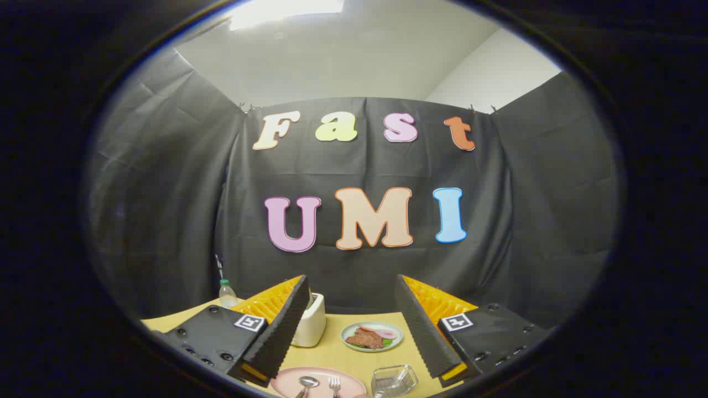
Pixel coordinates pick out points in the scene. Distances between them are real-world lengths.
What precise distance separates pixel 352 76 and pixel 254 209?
6.074ft

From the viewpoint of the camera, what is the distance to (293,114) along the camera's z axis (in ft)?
3.186

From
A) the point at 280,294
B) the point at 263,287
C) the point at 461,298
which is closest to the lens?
the point at 280,294

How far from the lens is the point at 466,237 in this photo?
2.427ft

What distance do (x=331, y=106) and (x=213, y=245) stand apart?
1.207 meters

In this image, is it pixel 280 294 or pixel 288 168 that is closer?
pixel 280 294

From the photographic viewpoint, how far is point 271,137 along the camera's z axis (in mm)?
942

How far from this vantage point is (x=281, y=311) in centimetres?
8.1

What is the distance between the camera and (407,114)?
908 millimetres

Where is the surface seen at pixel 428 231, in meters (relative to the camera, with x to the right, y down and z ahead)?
(0.323, 0.132, 0.777)

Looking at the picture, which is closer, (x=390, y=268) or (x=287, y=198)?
(x=390, y=268)

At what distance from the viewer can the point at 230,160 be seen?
915 millimetres

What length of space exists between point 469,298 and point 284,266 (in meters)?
0.942

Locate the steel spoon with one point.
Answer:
[307, 384]

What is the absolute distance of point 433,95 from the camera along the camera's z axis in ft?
5.454

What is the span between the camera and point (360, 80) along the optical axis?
1583mm

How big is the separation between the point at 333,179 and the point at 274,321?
81.6 centimetres

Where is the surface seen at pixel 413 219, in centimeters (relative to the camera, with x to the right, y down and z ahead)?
(25.0, 6.8, 79.2)
